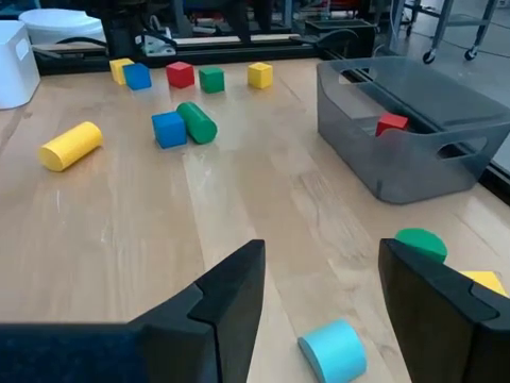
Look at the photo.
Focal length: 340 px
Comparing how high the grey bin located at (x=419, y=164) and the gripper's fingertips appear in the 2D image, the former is higher.
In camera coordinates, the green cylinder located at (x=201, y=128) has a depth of 40.0 centimeters.
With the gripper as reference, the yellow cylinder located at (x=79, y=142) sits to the left.
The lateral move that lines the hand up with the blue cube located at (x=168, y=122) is 14.9 centimeters to the left.
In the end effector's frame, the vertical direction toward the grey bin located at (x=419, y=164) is down.
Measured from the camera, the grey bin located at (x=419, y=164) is 30.8 centimeters away.
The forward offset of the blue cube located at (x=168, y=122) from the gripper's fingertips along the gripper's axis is 29.8 centimeters.
